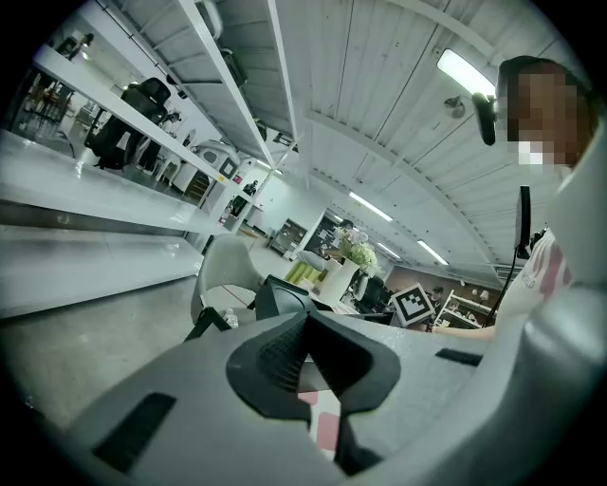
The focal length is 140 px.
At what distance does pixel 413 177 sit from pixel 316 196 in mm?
3170

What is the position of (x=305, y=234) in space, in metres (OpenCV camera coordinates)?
(0.034, -0.209, 4.776)

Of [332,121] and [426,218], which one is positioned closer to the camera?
[332,121]

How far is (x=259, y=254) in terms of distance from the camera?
3.608 m

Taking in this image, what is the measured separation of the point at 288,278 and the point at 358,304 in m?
1.854

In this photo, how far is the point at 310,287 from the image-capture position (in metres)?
0.773

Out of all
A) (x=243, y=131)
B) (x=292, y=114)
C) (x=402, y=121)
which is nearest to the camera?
(x=243, y=131)

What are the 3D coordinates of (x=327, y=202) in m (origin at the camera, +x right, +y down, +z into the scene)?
(0.774, -1.310, 4.758)

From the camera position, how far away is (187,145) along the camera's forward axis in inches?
114.38

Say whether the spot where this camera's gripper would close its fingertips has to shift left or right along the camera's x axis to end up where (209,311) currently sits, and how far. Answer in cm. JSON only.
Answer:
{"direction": "left", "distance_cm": 31.8}

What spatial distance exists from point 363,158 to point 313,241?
2.949 meters

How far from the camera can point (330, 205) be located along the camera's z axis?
4.782m

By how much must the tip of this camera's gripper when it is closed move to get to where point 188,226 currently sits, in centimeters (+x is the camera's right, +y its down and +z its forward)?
(-84.6, -16.0, 75.8)

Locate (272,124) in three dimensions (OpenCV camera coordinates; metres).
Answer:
(-0.373, -1.351, 1.382)

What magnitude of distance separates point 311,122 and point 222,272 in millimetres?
2823

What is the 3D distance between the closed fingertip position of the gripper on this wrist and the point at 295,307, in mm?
220

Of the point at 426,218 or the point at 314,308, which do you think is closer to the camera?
the point at 314,308

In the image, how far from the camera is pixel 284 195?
486.8 centimetres

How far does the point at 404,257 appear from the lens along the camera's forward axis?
4475mm

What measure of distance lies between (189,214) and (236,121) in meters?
0.868

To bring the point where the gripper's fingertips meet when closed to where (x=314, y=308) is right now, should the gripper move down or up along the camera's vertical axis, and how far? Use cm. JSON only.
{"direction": "down", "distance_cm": 12.3}

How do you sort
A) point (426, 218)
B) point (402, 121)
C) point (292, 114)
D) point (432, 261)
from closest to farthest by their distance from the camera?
point (292, 114)
point (402, 121)
point (426, 218)
point (432, 261)

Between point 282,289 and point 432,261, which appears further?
point 432,261

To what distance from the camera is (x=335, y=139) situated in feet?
8.191

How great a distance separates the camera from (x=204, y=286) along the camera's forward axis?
1.489ft

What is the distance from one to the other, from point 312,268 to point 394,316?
1727 mm

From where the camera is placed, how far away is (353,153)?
2602mm
